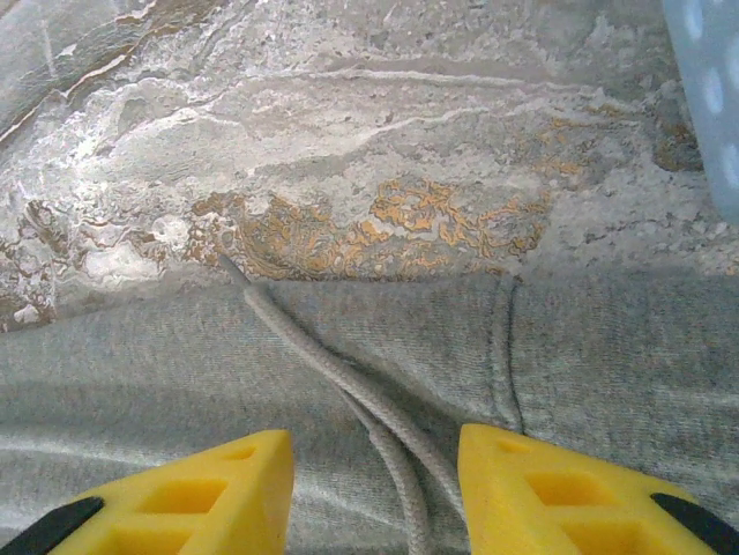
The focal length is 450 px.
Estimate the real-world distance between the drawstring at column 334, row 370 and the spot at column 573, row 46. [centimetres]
10.5 cm.
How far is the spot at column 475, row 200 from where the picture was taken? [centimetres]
12.5 cm.
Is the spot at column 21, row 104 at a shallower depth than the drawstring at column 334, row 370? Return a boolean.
False
